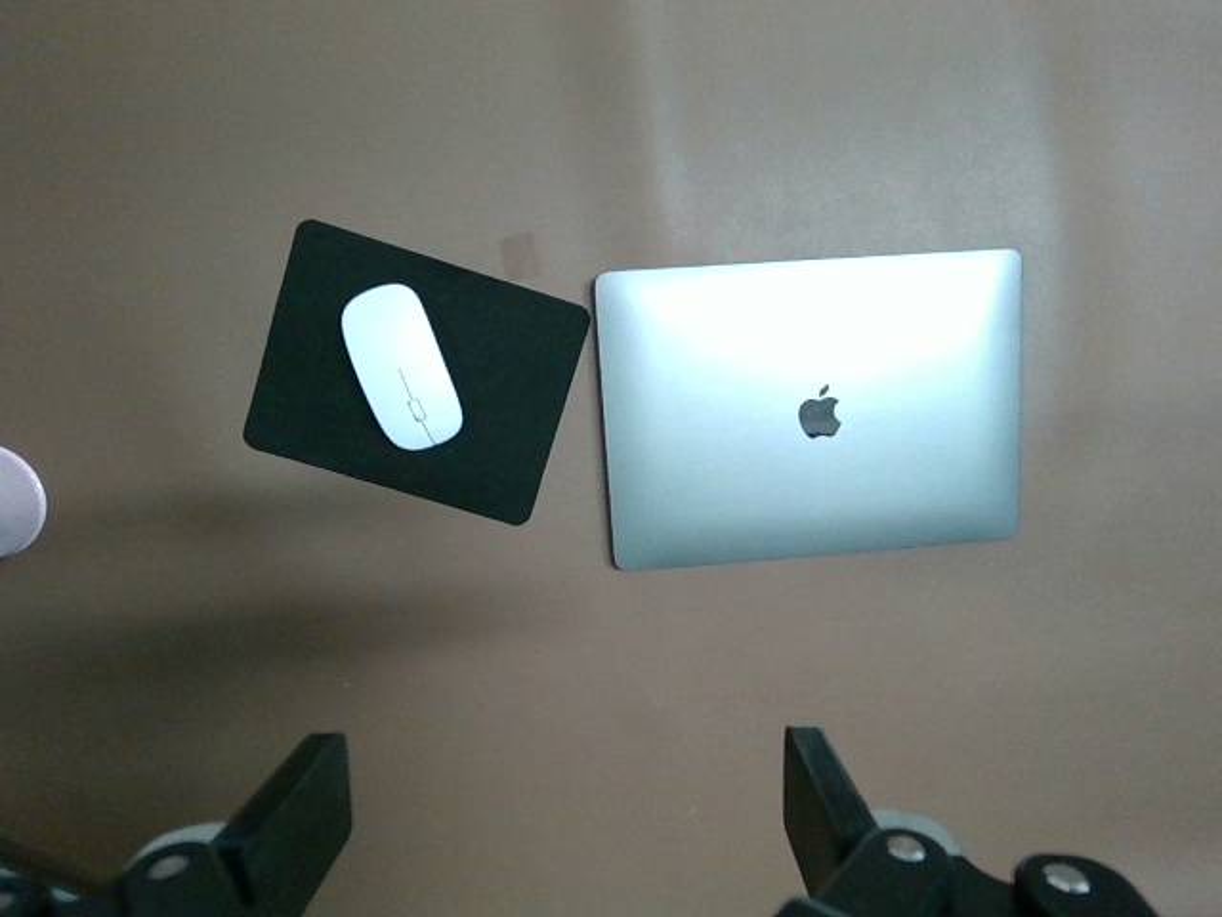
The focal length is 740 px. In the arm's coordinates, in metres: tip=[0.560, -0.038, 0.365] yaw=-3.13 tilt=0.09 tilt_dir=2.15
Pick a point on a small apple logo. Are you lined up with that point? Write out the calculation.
Small apple logo: at (816, 415)
Spot straight below the gripper: (578, 471)
Gap right in the image ~ 0.169 m
Gap up in the image ~ 0.036 m
Image right, in the arm's axes = (cos(yaw), sin(yaw)) = (cos(-3.13), sin(-3.13)) = (-1.000, -0.012)
Image up, in the arm's axes = (-sin(yaw), cos(yaw)) = (0.012, -1.000)
Move = gap right * image right + gap up * image up = 0.169 * (-1.000, -0.012) + 0.036 * (0.012, -1.000) = (-0.169, -0.038) m
Target = tip + move = (0.560, -0.038) + (-0.169, -0.038) = (0.391, -0.076) m
Distance to move = sqrt((-0.169)**2 + (-0.038)**2) = 0.173 m
Lined up (within 0.02 m)? 0.173 >= 0.02, so no
